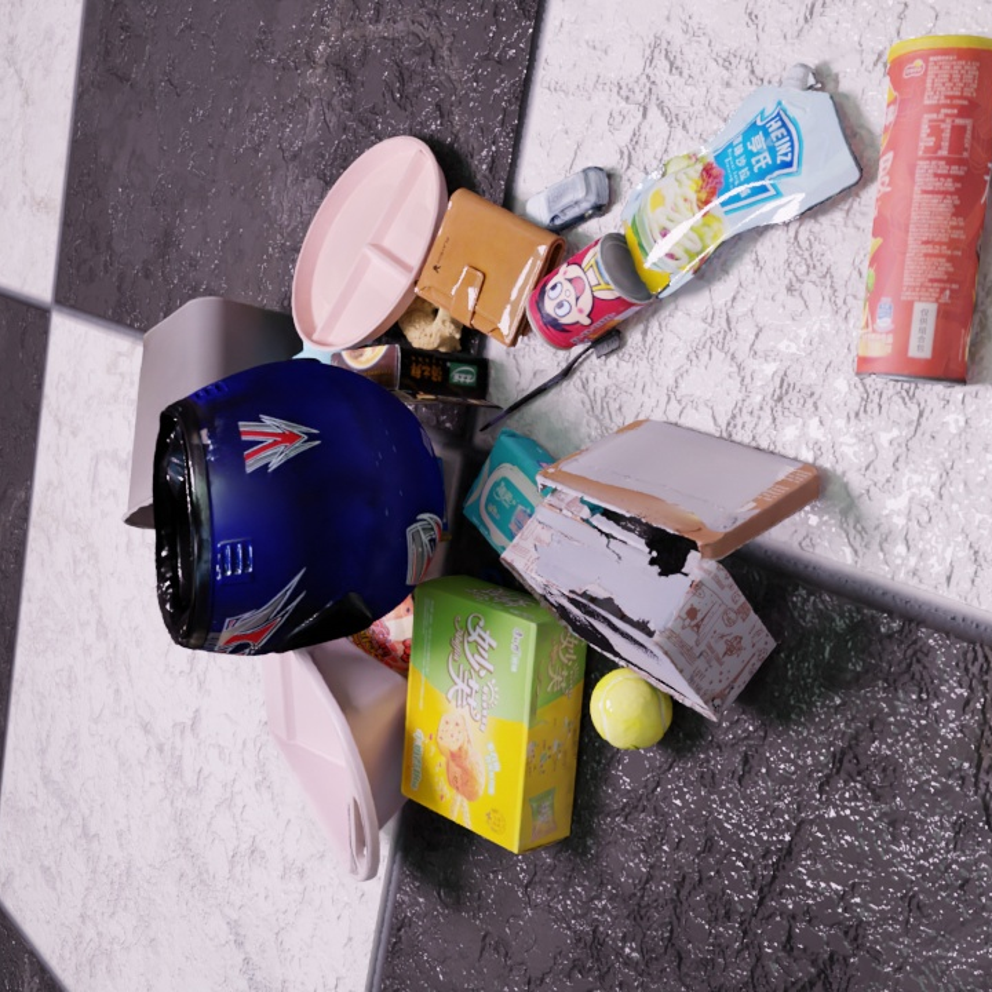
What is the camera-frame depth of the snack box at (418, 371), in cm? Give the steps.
Edge pixels: (330, 358), (487, 384)
True size parallel to the image plane ≈ 14.9 cm
Apparent size = sqrt((487 - 330)^2 + (384 - 358)^2) = 159 px
Focal length ≈ 1260 px
Depth = focal length * true size / apparent size = 1260 * 14.9 / 159 = 118.1 cm
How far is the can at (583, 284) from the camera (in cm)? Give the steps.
Edge pixels: (533, 329), (634, 260)
True size parallel to the image plane ≈ 10.1 cm
Apparent size = sqrt((634 - 533)^2 + (329 - 260)^2) = 122 px
Depth = focal length * true size / apparent size = 1260 * 10.1 / 122 = 104.3 cm
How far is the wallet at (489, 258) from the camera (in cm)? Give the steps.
Edge pixels: (447, 203), (560, 260)
True size parallel to the image plane ≈ 11.4 cm
Apparent size = sqrt((560 - 447)^2 + (260 - 203)^2) = 127 px
Depth = focal length * true size / apparent size = 1260 * 11.4 / 127 = 113.1 cm
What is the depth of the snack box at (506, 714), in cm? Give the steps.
Edge pixels: (504, 588), (483, 836)
True size parallel to the image plane ≈ 22.3 cm
Apparent size = sqrt((504 - 483)^2 + (836 - 588)^2) = 249 px
Depth = focal length * true size / apparent size = 1260 * 22.3 / 249 = 112.8 cm
